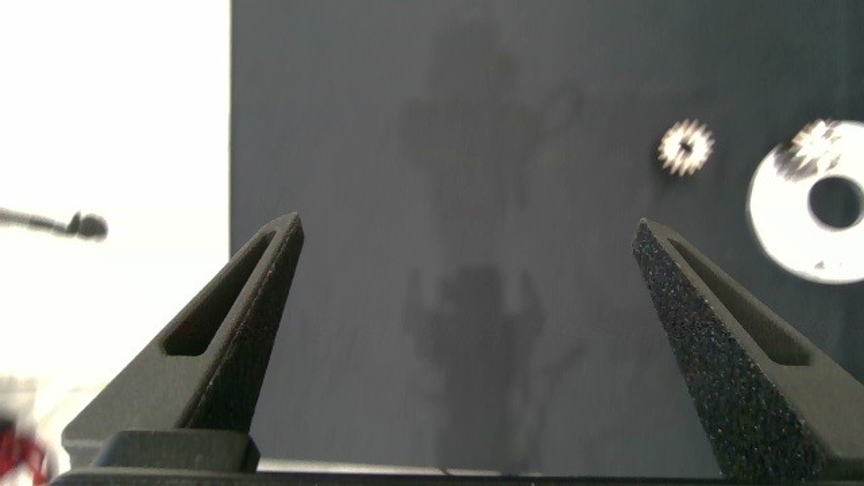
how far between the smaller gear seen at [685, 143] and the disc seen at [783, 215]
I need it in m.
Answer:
About 0.11 metres.
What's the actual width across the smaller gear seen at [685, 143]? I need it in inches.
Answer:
About 2 inches.
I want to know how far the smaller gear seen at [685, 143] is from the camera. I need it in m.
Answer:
About 0.39 metres.
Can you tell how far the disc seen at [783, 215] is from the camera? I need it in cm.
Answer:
About 39 centimetres.
